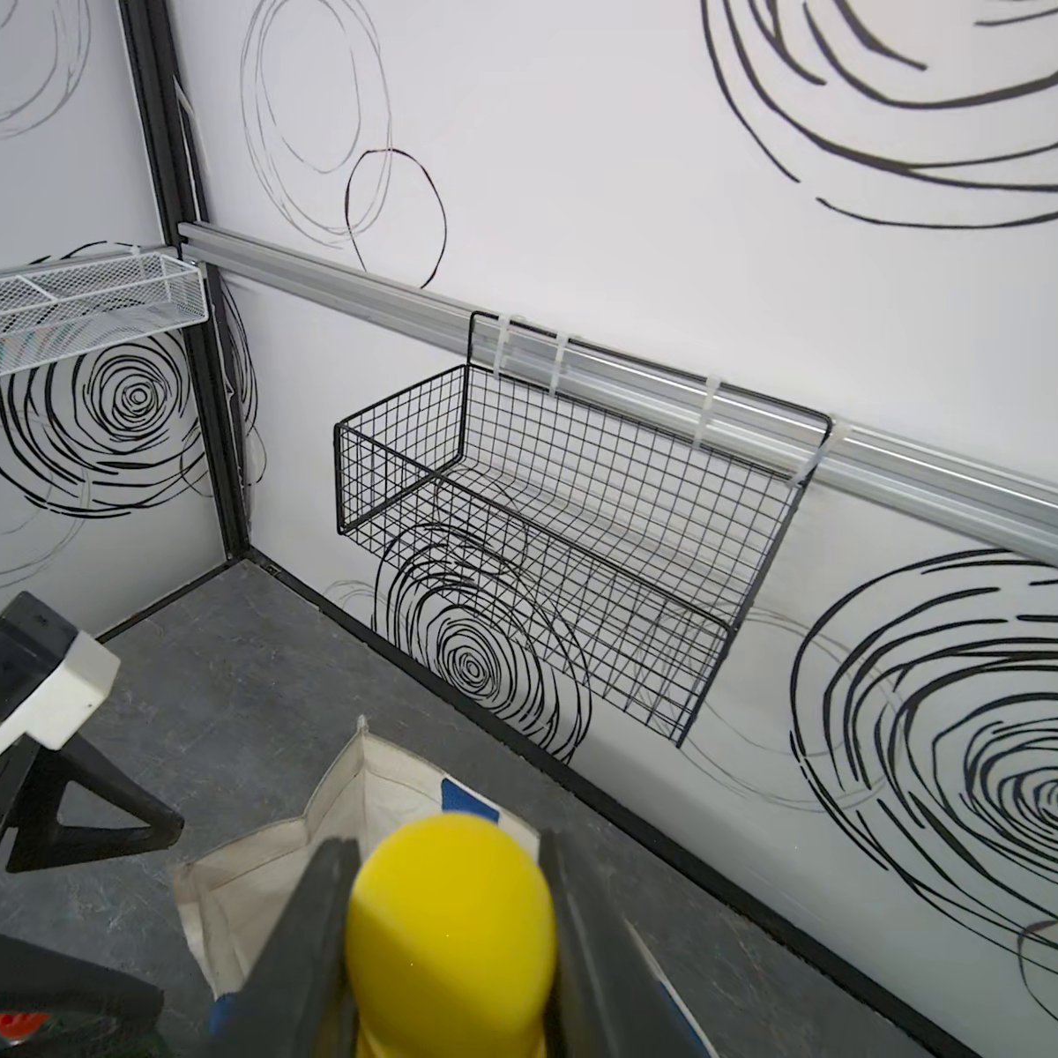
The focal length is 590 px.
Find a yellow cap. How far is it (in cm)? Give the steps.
Position in the image: (448, 916)
Endpoints: (346, 935), (555, 935)
Apparent size = 555 - 346 = 209 px
Actual size ≈ 2.7 cm
Distance from the camera = focal length × actual size / apparent size = 590 × 2.7 / 209 = 7.6 cm
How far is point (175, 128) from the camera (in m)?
0.634
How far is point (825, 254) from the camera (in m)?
0.340
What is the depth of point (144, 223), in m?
0.666
